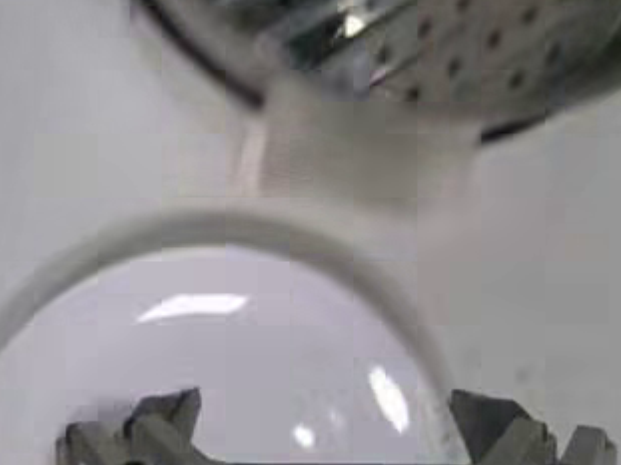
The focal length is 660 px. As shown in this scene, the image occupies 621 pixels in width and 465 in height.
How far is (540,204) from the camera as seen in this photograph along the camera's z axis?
18.82 inches

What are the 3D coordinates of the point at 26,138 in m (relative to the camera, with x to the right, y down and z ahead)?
(-0.182, -0.060, 0.415)

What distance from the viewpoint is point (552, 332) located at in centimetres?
47.5

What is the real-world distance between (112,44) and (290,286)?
0.645 ft

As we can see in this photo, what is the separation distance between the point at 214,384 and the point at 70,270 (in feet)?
0.39

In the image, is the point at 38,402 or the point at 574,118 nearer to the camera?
the point at 38,402

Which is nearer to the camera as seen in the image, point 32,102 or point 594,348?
point 32,102

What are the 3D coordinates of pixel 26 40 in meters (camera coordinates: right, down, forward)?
(-0.183, -0.123, 0.419)

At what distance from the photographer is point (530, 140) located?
479 mm

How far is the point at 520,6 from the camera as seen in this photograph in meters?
0.31

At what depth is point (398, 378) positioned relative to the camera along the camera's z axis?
1.455 feet

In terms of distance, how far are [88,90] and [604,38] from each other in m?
0.30

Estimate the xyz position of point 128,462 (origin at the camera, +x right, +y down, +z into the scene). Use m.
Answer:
(-0.043, 0.054, 0.150)

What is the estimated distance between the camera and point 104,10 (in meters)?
0.43

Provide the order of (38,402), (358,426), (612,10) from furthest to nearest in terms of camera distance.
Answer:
(358,426) → (38,402) → (612,10)

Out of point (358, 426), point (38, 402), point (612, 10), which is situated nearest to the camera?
point (612, 10)

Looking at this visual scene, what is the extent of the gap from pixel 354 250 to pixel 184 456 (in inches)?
11.92

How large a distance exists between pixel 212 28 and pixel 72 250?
214 millimetres

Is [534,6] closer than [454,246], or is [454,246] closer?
[534,6]

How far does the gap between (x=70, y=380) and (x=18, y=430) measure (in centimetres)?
4.3

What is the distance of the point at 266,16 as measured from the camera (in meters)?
0.29

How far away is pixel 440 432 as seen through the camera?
1.473ft

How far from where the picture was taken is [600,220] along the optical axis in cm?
48.7
